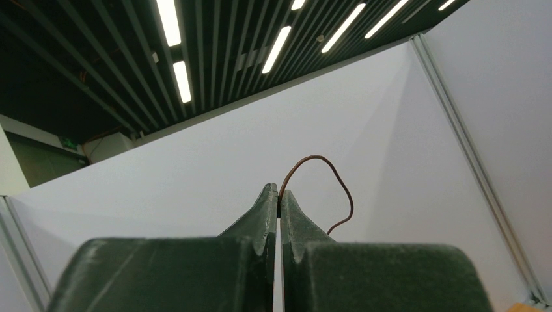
Query: how much further is point <28, 34> than point <353, 121> from the cam
Answer in a sentence.
Result: The gap is 0.704m.
Query: From the camera's point of view, how much farther is point <79, 123> than point <432, 168>? Tell me briefly.
Result: 1.610m.
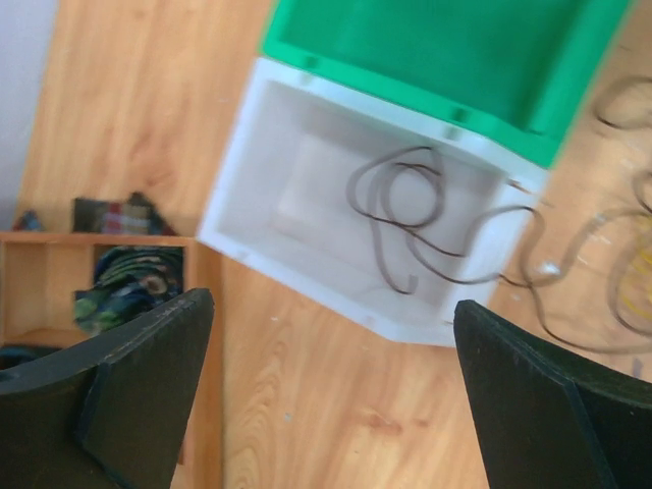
Query: how much further is point <103, 230> than point <219, 195> from the cam
Answer in a sentence.
Result: The gap is 0.111m.
Query: From the camera's point of view, how much farther is point <331, 433> than point <348, 314>? Tell me briefly.
Result: 0.093m.
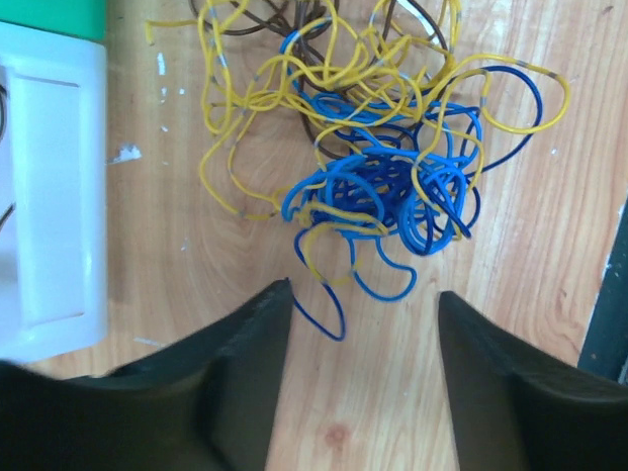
Query: how much further is point <595, 197> than point <486, 327> from the cam
Answer in a sentence.
Result: The gap is 0.083m.
Query: From the camera's point of view, how much farther is point <219, 180> than point <99, 456>? Tell me briefly.
Result: 0.151m.
